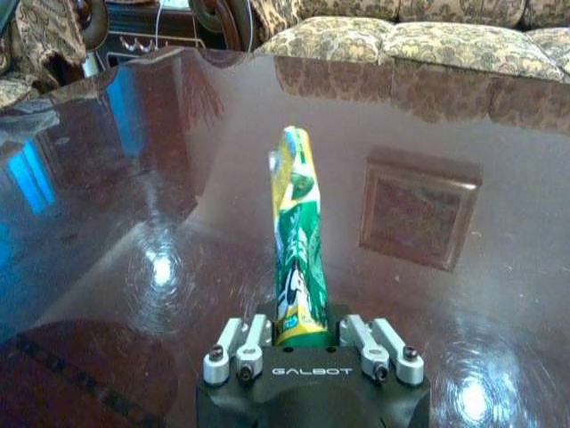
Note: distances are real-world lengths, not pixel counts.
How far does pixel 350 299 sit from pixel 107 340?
8.04 inches

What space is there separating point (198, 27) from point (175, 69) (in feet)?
2.44

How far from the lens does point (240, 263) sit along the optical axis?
0.937 feet

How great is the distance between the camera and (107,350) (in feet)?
0.75

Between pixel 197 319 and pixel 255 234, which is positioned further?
pixel 255 234

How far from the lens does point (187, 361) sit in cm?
21.9

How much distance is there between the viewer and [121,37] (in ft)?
5.36

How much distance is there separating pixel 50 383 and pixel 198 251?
0.14 m

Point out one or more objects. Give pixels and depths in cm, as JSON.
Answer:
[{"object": "green wrapper", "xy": [295, 259], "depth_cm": 21.0}]

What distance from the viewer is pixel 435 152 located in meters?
0.43

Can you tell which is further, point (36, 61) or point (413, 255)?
point (36, 61)

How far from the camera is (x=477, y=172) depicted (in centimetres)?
39.0

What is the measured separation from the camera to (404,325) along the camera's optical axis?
233 mm

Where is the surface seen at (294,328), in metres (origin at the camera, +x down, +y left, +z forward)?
(0.050, -0.003, 0.173)

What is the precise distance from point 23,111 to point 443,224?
766 millimetres

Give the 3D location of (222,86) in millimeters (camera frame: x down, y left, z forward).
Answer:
(-227, 153, 663)

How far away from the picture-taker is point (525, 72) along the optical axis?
912 millimetres

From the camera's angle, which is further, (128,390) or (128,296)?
(128,296)
